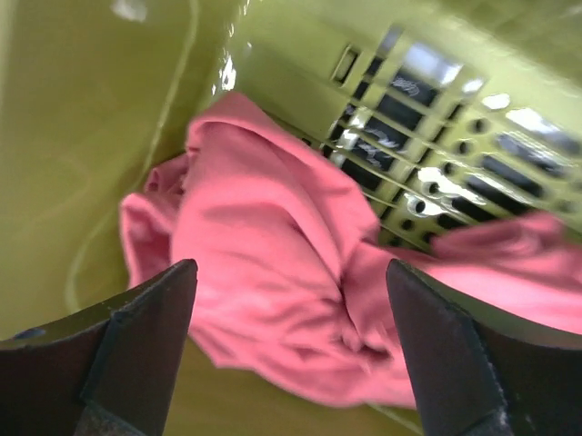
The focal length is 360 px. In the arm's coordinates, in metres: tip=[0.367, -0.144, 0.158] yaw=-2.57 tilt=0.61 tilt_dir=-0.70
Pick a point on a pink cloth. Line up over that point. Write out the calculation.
Pink cloth: at (277, 227)
Where the gripper would land: (312, 227)
Error right in the picture ≈ -0.018 m
Error up in the picture ≈ 0.001 m
Picture right, in the arm's axes = (cos(yaw), sin(yaw)) = (cos(-2.57), sin(-2.57)) = (-0.841, -0.541)
Picture up, in the arm's axes = (-sin(yaw), cos(yaw)) = (0.541, -0.841)
Move = error right × picture right + error up × picture up = -0.018 × (-0.841, -0.541) + 0.001 × (0.541, -0.841) = (0.016, 0.009) m
New position = tip + move = (0.367, -0.144) + (0.016, 0.009) = (0.383, -0.135) m
Distance to move = √(0.016² + 0.009²) = 0.018 m
Lined up before the move (within 0.02 m)? 0.018 < 0.02, so yes
